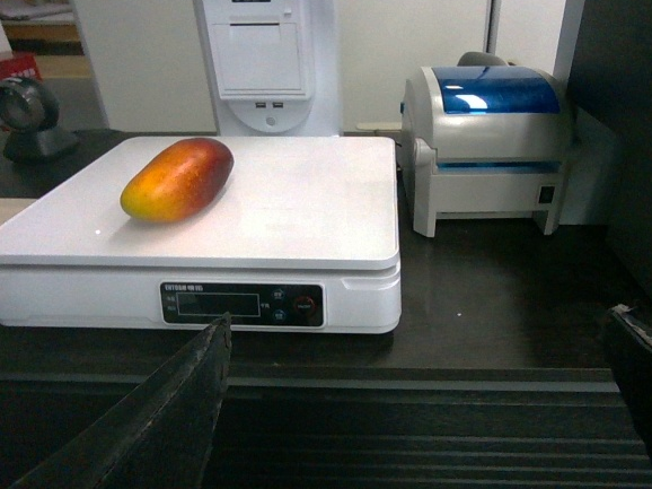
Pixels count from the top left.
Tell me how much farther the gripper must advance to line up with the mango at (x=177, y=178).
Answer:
around 26.7 cm
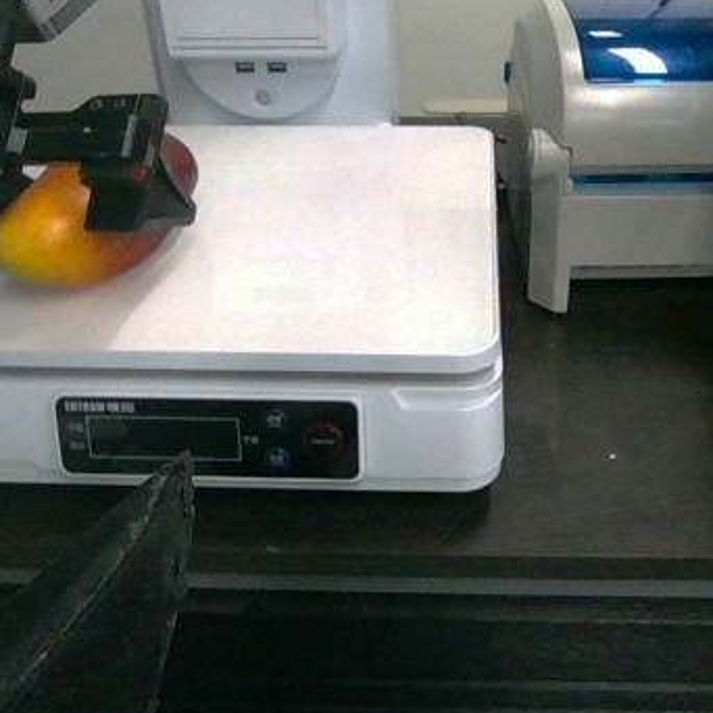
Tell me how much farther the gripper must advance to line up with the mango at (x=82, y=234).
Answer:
around 25.6 cm
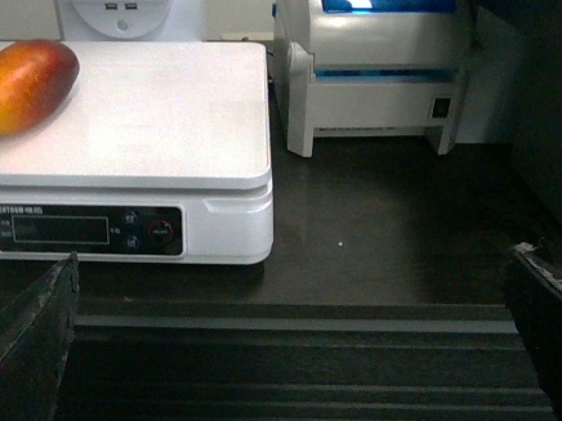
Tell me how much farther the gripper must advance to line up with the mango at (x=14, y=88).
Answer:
around 26.7 cm
